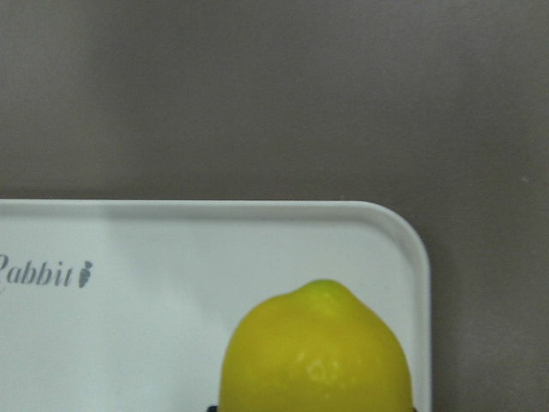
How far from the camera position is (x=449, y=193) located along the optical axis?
203 mm

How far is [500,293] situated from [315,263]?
0.09m

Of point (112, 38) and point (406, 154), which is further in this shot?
point (112, 38)

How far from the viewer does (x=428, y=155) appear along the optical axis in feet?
0.67

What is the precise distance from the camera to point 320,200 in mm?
217

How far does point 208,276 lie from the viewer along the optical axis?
0.752ft

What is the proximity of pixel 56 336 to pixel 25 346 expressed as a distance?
0.02 metres

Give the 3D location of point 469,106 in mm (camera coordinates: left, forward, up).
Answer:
(-98, 201, 50)

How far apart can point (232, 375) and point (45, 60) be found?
0.23m

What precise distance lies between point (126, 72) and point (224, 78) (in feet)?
0.21

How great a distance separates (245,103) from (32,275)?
17.6 cm

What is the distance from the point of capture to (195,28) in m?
0.23

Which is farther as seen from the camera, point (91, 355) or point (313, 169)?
point (91, 355)

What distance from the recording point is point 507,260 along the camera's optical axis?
197 millimetres

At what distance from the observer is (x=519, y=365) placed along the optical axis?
195mm

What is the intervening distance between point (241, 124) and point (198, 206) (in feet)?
0.17

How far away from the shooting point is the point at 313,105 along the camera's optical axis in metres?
0.22

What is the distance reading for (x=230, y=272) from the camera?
0.23 meters

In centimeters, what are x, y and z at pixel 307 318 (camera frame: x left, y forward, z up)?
(-1.5, 18.0, -5.2)

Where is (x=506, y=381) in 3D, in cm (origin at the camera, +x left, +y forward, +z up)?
(-11.5, 19.6, -8.8)
